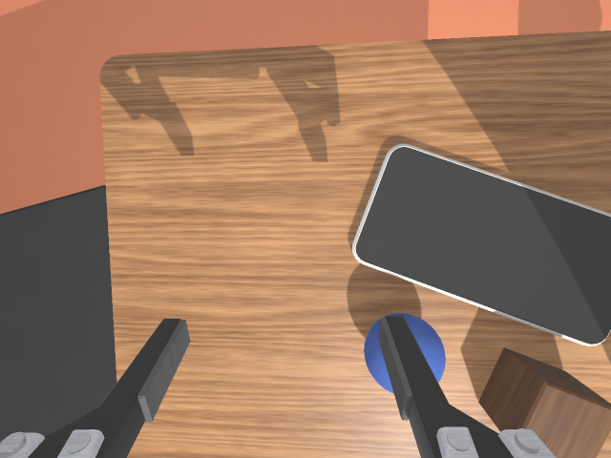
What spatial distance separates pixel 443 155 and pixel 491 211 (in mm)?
42

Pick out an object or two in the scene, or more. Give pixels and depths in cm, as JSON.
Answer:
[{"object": "phone", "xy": [490, 243], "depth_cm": 17.4}, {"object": "block", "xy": [546, 405], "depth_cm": 15.0}]

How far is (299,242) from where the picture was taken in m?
0.192

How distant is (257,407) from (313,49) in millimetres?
229

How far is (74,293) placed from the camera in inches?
8.22

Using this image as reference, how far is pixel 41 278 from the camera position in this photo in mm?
210

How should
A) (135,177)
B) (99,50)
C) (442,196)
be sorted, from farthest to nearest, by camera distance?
(99,50) → (135,177) → (442,196)

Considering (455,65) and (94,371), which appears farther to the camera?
(94,371)

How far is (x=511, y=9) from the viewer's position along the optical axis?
36.41 inches

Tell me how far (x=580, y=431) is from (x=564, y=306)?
0.061 m

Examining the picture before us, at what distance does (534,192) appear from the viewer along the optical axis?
0.559ft

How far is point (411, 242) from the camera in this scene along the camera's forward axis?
0.178m

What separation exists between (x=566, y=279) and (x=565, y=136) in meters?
0.080

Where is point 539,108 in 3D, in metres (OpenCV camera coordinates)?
(0.133, -0.068, 0.174)

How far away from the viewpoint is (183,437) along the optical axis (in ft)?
0.689

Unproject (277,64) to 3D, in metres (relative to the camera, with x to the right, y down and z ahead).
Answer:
(-0.017, -0.099, 0.185)

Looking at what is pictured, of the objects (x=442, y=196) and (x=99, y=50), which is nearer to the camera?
(x=442, y=196)

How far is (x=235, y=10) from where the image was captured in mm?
994
